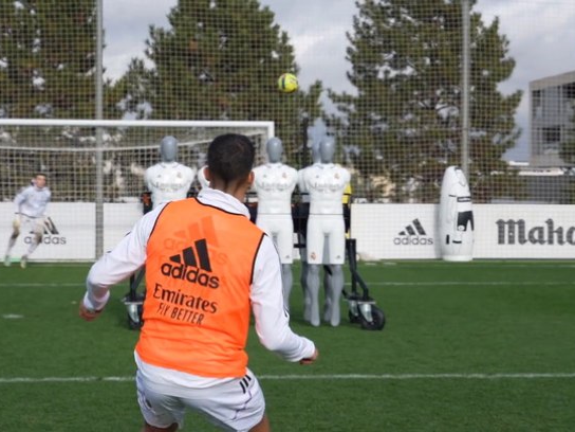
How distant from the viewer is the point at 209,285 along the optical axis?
10.6 feet

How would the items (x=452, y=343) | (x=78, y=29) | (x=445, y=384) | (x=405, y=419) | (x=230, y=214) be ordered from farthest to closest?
(x=78, y=29) → (x=452, y=343) → (x=445, y=384) → (x=405, y=419) → (x=230, y=214)

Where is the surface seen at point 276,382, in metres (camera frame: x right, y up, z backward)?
(-0.09, -1.32, -7.04)

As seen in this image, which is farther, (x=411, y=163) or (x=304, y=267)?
(x=411, y=163)

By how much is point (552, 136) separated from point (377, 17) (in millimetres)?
6868

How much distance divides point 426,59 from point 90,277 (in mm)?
25336

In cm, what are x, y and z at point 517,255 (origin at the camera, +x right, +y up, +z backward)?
(537, -93, -2069)

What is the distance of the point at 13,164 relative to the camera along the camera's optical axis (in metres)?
19.8

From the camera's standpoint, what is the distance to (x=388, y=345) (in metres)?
8.82

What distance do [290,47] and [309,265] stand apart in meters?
21.3

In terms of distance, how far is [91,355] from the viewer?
27.2ft

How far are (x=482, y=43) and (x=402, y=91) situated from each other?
2848mm

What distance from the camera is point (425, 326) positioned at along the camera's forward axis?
10.1 m

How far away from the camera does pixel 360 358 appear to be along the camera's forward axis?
26.7 ft

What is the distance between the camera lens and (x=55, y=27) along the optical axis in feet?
90.5

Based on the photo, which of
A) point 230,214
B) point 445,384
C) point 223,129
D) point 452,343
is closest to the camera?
point 230,214

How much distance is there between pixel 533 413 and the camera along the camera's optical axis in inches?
238

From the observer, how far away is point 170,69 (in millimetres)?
28331

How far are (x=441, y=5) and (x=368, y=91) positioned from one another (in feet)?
11.3

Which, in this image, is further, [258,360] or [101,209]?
[101,209]

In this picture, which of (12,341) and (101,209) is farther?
(101,209)

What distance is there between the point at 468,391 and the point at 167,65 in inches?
905

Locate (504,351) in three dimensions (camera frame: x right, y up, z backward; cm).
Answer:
(209, -130, -854)
